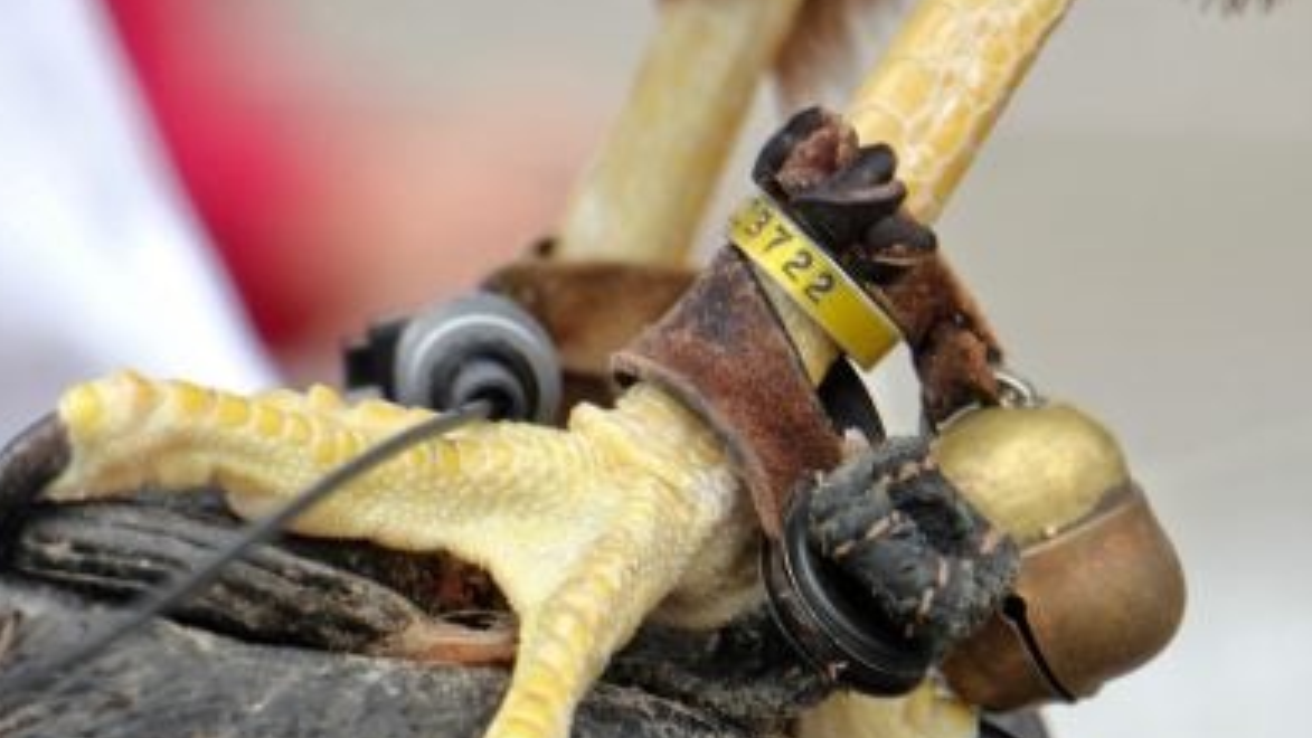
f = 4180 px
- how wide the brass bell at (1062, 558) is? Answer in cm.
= 2.0
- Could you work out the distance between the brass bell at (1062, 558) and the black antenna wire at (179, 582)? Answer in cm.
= 7.4
